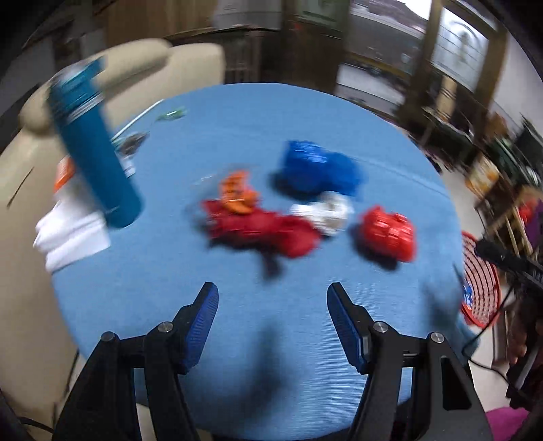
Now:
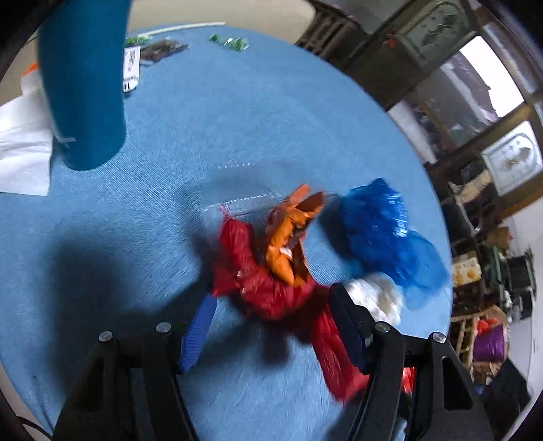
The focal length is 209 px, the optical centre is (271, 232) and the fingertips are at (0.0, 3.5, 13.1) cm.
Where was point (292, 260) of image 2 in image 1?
[244, 202]
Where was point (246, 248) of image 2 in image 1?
[218, 210]
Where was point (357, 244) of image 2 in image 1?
[299, 184]
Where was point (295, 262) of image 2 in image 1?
[246, 205]
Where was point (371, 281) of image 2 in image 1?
[318, 199]
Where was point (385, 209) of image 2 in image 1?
[298, 154]
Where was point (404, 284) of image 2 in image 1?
[347, 189]
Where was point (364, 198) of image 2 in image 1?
[286, 157]
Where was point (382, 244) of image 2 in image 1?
[313, 174]
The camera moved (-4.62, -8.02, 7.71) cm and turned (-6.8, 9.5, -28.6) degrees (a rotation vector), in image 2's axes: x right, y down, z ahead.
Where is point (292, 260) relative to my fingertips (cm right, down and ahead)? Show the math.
Match in image 1: (244, 202)
Lens distortion: small
Corrected for the turn = (244, 202) rotated by (6.8, -9.5, 28.6) degrees = (233, 157)
Parallax in y = 157 − 260 = -103 px
Pixels from centre = 157 − 232 = -75 px
Depth = (focal length × move down − pixels from centre × move ahead) / parallax = (209 × (-8.02) − (-75) × 7.71) / (-103) = (-1676.18 − (-578.25)) / (-103) = -1097.93 / (-103) = 10.7 cm
Right of the camera = (x − centre x) × depth / focal length = (292 − 271) × 10.7 / 209 = 1.1 cm
Down from the camera = (y − centre y) × depth / focal length = (260 − 232) × 10.7 / 209 = 1.4 cm
Offset = (right, down, depth) − fingertips = (1.1, 1.4, 10.7) − (0.0, 3.5, 13.1) = (1.1, -2.1, -2.4) cm
If I closed now, would that point be between the fingertips? no
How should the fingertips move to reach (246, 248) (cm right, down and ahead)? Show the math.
Match in image 1: (218, 210)
Lens distortion: small
Corrected for the turn = (218, 210) rotated by (6.8, -9.5, 28.6) degrees = (204, 150)
Parallax in y = 150 − 248 = -98 px
Pixels from centre = 150 − 232 = -82 px
Depth = (focal length × move down − pixels from centre × move ahead) / parallax = (209 × (-8.02) − (-82) × 7.71) / (-98) = (-1676.18 − (-632.22)) / (-98) = -1043.96 / (-98) = 10.7 cm
Right of the camera = (x − centre x) × depth / focal length = (246 − 271) × 10.7 / 209 = -1.3 cm
Down from the camera = (y − centre y) × depth / focal length = (248 − 232) × 10.7 / 209 = 0.8 cm
Offset = (right, down, depth) − fingertips = (-1.3, 0.8, 10.7) − (0.0, 3.5, 13.1) = (-1.3, -2.7, -2.4) cm
If I closed now, would that point be between the fingertips? no
